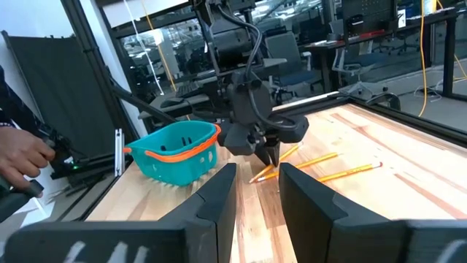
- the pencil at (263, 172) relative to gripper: 1.7 in to the right / 7.7 in down / 13.2 in forward
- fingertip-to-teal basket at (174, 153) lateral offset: 5.4 in to the left
